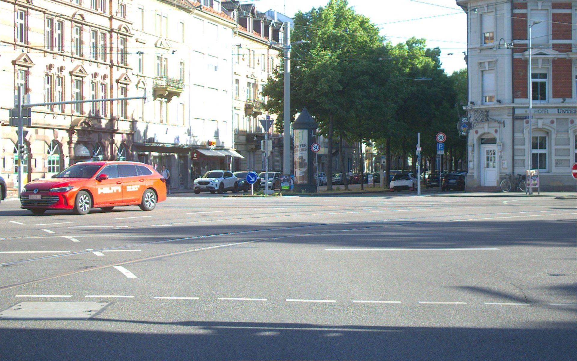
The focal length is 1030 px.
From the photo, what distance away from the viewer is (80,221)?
24939 mm

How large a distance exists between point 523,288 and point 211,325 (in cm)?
471

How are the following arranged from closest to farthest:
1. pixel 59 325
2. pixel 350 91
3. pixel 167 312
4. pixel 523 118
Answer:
pixel 59 325 < pixel 167 312 < pixel 523 118 < pixel 350 91

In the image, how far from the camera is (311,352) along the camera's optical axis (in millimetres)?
8136

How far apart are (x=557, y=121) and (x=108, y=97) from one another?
31117mm

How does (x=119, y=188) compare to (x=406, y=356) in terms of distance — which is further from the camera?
(x=119, y=188)

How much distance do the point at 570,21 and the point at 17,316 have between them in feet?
171

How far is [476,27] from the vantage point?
59675 millimetres

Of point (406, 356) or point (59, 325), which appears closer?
point (406, 356)

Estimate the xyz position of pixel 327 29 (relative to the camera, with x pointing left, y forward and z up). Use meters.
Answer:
(-2.71, 68.63, 9.75)

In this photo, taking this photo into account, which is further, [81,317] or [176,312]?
[176,312]

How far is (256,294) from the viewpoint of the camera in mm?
11342

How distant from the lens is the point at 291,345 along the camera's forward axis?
27.5 ft

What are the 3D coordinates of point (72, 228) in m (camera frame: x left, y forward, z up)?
(4.61, 22.18, -1.10)

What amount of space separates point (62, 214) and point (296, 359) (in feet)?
67.4

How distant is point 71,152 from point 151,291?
2251 inches

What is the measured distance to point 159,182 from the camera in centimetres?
3029

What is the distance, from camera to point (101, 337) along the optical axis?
860 centimetres

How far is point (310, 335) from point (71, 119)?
59852 mm

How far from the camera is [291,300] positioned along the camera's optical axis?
10.9 m

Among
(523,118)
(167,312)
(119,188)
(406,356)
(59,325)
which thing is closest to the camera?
(406,356)

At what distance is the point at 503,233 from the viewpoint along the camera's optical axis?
67.7 feet

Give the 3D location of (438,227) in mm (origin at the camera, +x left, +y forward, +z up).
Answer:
(-3334, 22633, -1099)
